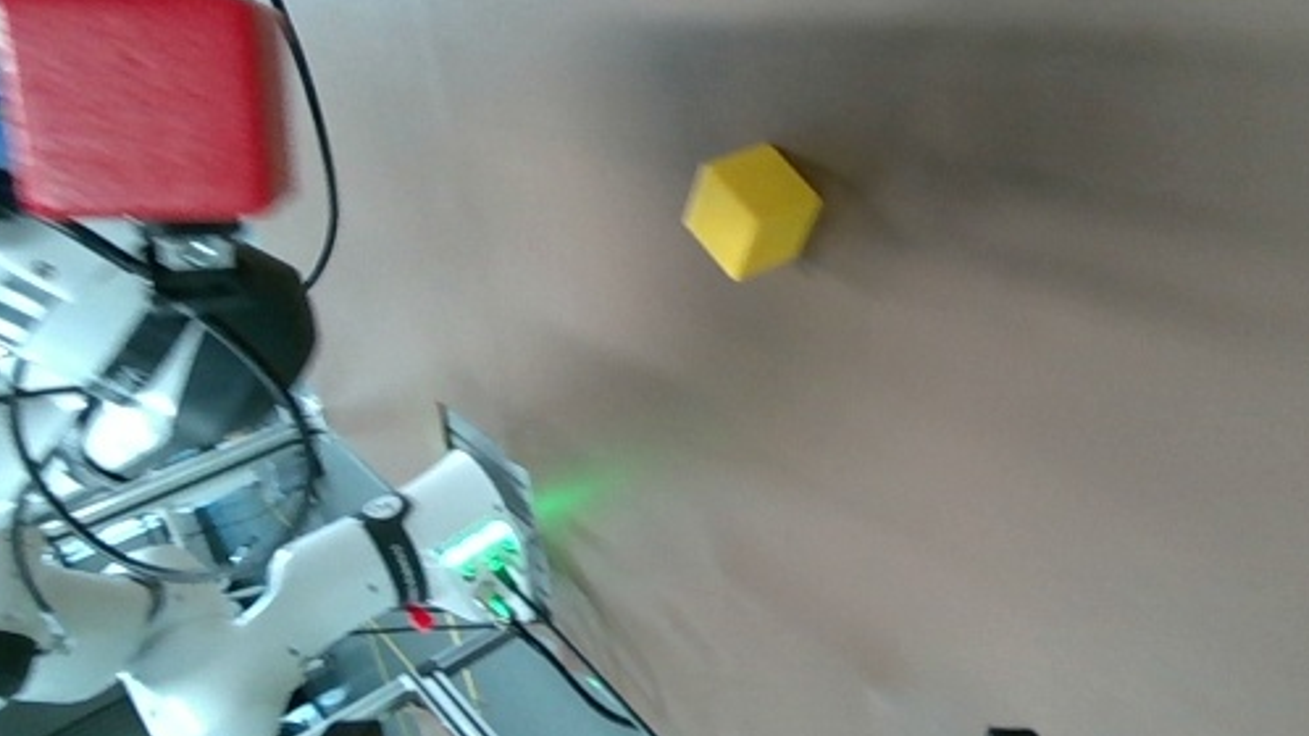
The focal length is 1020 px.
Depth estimate for the red block located at 135,103, please. Reply in plain English. Roughly 21.9 cm.
Width of the yellow cube located at 750,208 please. Reply in plain English. I'd estimate 6.9 cm.
What's the range from the camera to the yellow cube located at 750,208? Reply in plain English. It's roughly 53.3 cm from the lens.
